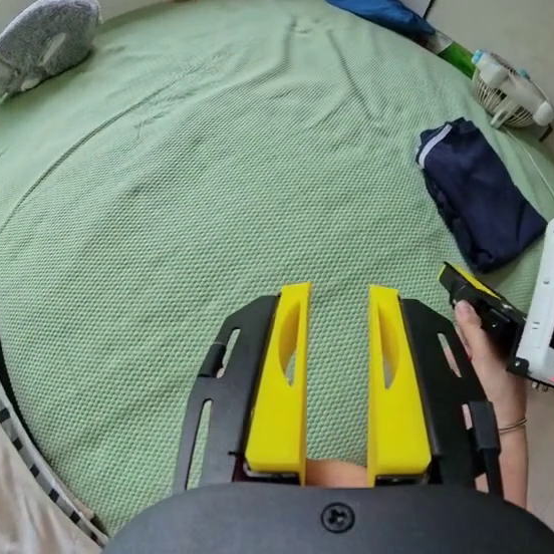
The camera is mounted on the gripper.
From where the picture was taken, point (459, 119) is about 54.5 cm away.
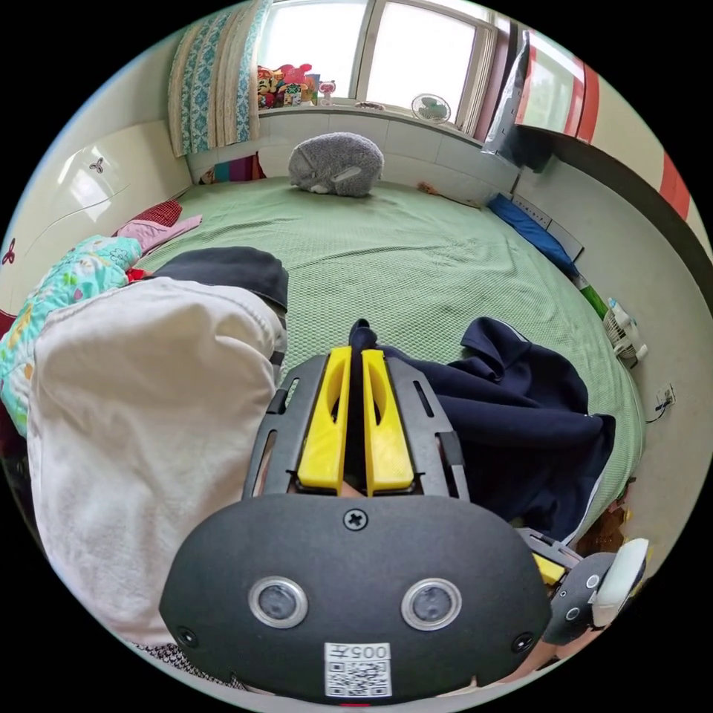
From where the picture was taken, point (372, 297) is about 40.2 cm away.
